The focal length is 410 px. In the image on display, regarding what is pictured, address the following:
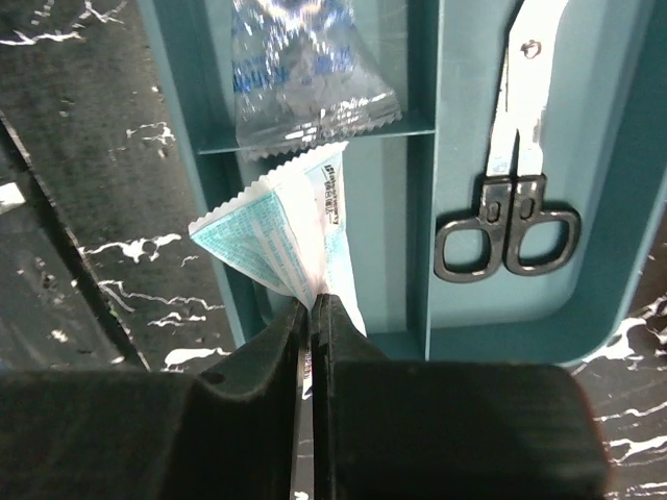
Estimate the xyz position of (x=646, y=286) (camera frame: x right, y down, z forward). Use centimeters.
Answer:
(14.7, 1.6, 19.0)

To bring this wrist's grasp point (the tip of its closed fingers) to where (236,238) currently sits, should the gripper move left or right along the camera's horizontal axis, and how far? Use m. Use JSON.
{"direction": "left", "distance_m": 0.021}

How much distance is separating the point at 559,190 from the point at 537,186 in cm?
1.2

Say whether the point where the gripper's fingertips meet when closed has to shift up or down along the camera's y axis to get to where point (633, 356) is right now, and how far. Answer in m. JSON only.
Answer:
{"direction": "down", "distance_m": 0.038}

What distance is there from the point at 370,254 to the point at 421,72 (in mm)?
73

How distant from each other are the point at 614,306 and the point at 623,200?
0.04 metres

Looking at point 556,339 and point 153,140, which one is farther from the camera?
point 556,339

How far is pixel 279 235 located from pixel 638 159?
129 millimetres

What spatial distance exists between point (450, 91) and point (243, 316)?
0.12 m

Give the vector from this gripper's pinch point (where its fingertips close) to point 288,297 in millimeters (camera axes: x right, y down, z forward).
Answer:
(-8, -2, -9)

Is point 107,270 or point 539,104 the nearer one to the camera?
point 539,104

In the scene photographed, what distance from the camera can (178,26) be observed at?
0.374 feet

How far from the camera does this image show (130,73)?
5.43 inches

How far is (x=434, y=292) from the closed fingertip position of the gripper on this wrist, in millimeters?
64

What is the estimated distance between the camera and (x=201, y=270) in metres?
0.18

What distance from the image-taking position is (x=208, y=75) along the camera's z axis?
13.3 centimetres

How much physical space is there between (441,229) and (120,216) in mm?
130

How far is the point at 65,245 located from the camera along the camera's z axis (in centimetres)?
17.6

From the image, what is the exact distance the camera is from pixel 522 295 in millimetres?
188

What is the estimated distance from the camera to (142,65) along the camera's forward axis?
0.14 m

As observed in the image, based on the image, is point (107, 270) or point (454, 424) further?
point (107, 270)

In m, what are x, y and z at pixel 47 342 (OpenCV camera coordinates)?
(-0.144, 0.044, 0.204)

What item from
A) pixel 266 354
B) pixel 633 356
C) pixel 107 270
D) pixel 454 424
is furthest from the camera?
pixel 633 356

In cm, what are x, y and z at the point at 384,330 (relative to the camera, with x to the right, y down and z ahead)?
(2.4, 3.7, 19.7)

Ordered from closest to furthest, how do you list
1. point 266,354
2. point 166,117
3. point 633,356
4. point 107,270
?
1. point 266,354
2. point 166,117
3. point 107,270
4. point 633,356

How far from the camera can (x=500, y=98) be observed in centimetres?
14.1

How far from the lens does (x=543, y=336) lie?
0.19m
